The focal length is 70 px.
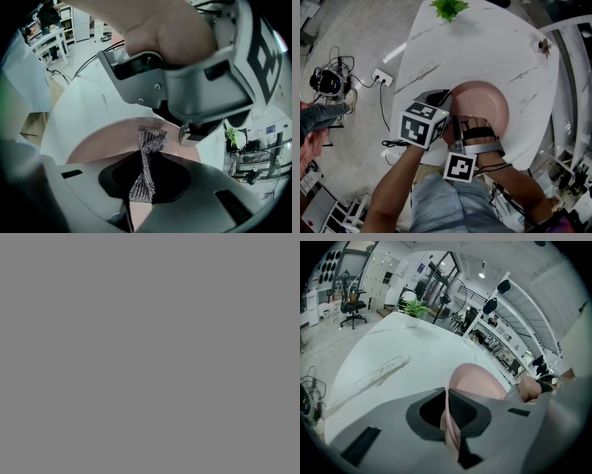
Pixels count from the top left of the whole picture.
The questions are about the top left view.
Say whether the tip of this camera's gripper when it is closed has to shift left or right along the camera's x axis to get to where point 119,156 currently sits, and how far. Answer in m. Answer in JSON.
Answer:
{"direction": "left", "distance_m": 0.022}

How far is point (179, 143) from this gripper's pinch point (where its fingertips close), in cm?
7.2

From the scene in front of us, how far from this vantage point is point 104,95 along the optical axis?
119 millimetres

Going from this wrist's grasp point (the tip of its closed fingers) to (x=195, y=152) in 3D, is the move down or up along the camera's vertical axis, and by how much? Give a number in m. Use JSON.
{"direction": "down", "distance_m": 0.025}

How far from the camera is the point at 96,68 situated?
0.130 m

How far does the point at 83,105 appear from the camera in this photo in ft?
0.327

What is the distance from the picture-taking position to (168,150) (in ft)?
0.411

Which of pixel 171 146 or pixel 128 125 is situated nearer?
pixel 128 125

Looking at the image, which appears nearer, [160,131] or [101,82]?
[160,131]

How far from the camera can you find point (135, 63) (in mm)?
69

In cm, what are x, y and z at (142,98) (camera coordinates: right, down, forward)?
(-0.5, -2.2, 8.3)

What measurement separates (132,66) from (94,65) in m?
0.152

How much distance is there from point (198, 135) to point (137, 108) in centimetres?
11.3

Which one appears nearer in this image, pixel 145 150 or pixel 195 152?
pixel 145 150

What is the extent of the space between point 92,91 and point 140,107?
0.343 feet

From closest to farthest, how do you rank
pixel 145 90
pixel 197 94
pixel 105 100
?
pixel 197 94 → pixel 145 90 → pixel 105 100

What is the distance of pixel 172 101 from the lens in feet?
0.189

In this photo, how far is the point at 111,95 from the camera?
0.407ft

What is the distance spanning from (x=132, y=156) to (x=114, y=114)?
0.263 feet

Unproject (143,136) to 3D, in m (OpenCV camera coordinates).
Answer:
(-0.005, 0.029, 0.102)

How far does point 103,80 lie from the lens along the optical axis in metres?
0.128

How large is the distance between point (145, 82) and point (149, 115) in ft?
0.254

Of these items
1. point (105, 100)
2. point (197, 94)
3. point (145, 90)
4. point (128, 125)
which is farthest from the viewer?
point (105, 100)

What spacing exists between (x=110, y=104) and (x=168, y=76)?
0.111m

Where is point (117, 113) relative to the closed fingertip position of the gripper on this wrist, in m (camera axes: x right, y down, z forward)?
(-0.047, -0.059, 0.012)

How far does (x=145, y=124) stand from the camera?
0.106 metres

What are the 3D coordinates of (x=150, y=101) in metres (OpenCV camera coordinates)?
(0.005, -0.019, 0.082)
